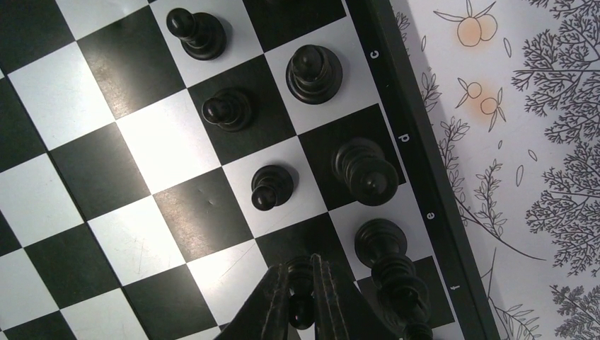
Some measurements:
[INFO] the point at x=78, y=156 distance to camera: 12 cm
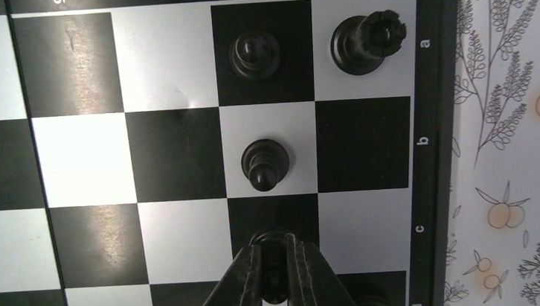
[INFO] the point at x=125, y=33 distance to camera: 10 cm
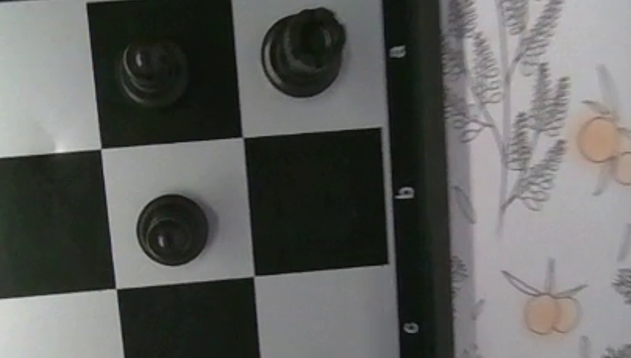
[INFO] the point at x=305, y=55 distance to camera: 13 cm
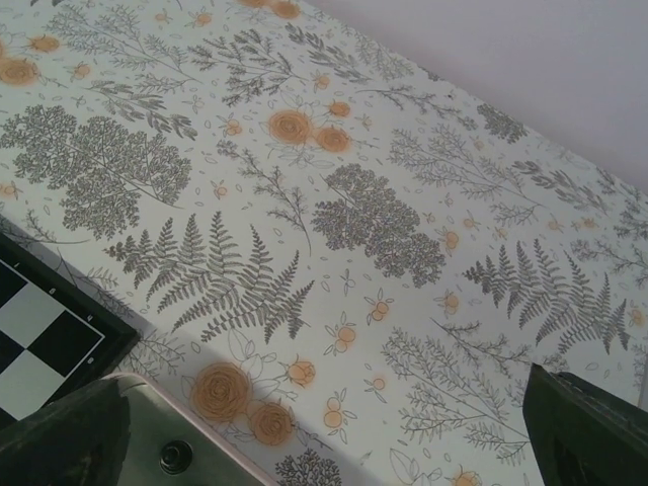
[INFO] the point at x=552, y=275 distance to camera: 39 cm
